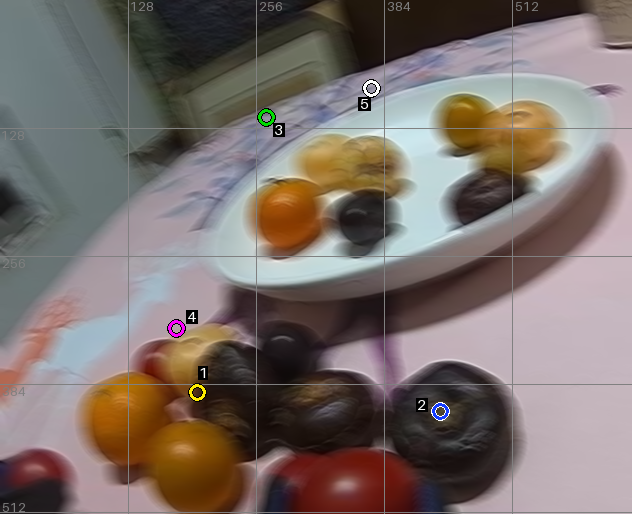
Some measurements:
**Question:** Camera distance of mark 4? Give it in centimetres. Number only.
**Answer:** 34.6

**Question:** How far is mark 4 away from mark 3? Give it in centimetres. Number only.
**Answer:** 49.5

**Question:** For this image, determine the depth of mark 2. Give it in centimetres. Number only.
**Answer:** 15.9

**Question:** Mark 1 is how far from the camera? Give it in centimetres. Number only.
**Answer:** 22.5

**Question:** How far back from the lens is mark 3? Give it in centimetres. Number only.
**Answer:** 76.9

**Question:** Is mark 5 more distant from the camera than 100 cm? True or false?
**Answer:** false

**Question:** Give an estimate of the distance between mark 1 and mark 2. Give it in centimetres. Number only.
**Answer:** 11.4

